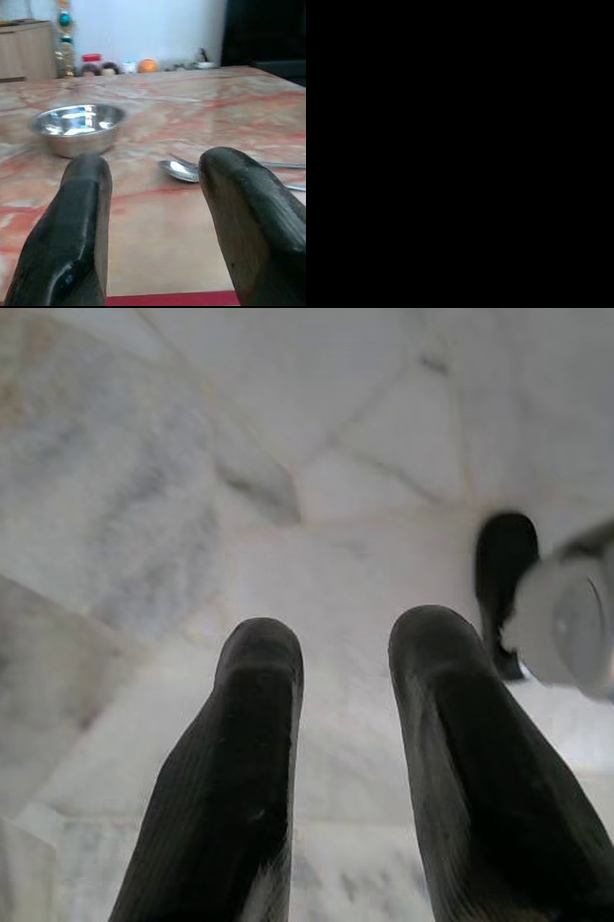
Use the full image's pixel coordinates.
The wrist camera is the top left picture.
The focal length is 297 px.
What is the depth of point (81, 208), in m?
0.066
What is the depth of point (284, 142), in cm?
43.9
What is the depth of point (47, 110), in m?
0.476
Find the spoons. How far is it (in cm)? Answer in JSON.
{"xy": [182, 170], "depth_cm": 34.3}
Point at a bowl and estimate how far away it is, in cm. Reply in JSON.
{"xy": [78, 126], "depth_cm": 48.3}
